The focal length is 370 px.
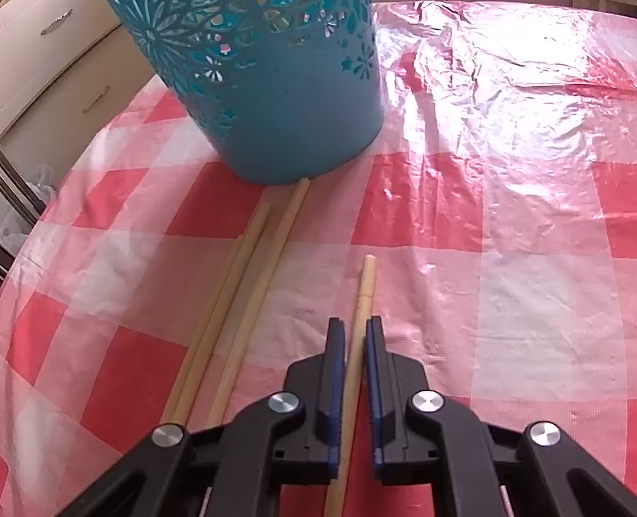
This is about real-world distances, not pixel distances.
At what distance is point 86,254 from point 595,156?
302mm

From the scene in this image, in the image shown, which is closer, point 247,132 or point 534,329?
point 534,329

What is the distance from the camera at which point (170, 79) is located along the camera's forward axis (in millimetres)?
146

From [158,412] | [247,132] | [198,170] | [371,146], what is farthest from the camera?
[198,170]

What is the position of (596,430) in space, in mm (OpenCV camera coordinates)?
(86, 57, 85)

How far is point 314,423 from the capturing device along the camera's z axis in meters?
0.081

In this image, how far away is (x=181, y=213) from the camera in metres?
0.204

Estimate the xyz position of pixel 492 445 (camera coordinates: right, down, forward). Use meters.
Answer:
(0.038, 0.043, 0.070)

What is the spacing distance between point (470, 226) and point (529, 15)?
0.786 ft

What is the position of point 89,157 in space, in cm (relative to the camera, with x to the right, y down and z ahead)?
(-21.3, -8.8, 28.7)

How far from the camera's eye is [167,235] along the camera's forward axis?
0.650 ft

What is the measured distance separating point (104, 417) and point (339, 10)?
20.6cm

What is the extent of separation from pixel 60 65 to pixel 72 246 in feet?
3.618

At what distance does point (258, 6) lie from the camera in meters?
0.110

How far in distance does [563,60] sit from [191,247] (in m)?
0.263

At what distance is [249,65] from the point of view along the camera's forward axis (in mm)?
130

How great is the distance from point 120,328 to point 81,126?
1.222 meters

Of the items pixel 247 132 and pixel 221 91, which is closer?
pixel 221 91

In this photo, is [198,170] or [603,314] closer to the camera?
[603,314]

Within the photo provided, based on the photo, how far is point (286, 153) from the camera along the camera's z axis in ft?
0.569

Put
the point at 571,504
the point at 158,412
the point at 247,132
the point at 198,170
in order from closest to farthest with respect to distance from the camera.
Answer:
1. the point at 571,504
2. the point at 158,412
3. the point at 247,132
4. the point at 198,170

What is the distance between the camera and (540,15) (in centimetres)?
22.6

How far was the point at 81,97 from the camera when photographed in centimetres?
99.9
